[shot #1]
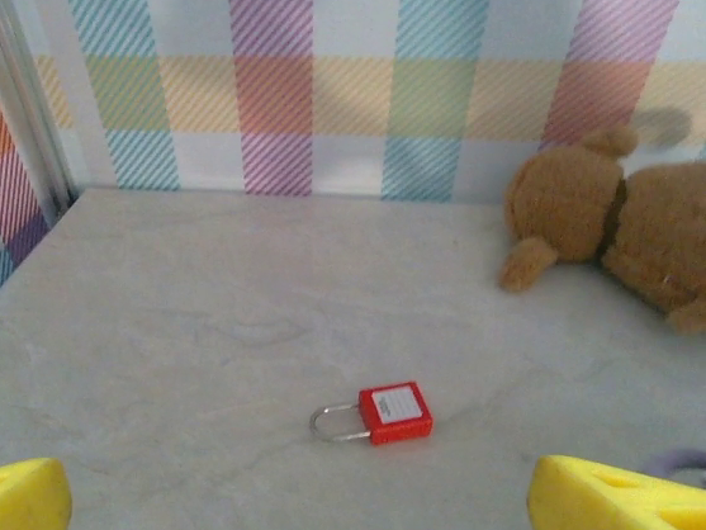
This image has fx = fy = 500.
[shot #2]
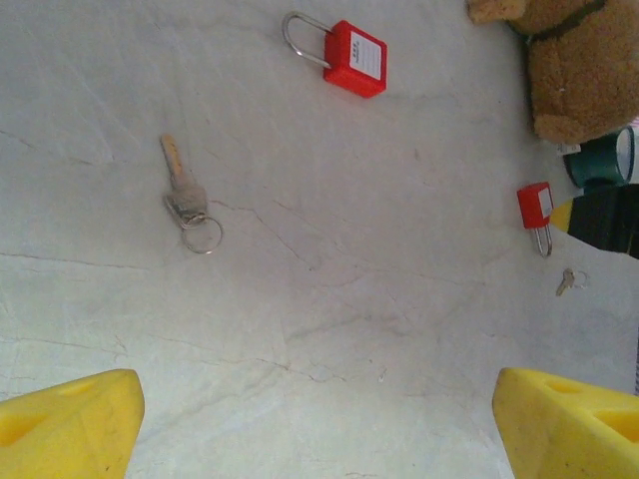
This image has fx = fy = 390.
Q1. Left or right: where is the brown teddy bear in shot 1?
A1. right

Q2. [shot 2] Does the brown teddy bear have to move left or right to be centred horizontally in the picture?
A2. left

